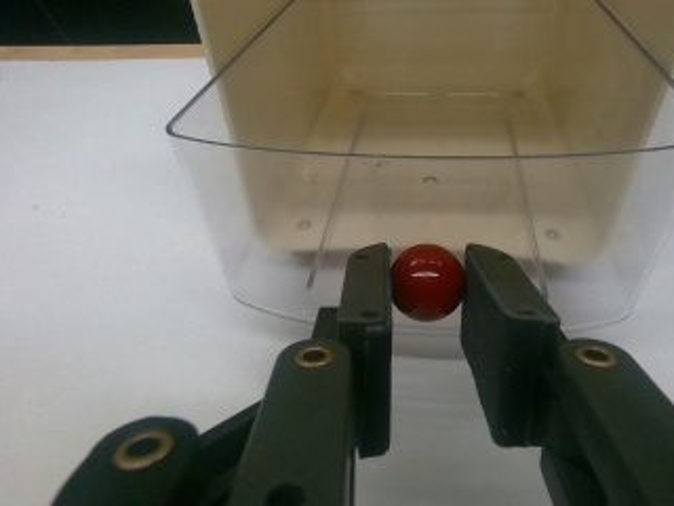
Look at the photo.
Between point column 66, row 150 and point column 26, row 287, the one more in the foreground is point column 26, row 287.
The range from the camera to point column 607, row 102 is 15.2 centimeters.
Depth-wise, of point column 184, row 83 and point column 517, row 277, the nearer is point column 517, row 277.
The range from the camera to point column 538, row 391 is 7.3 centimeters.
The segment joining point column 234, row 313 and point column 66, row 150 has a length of 18.4 centimeters.
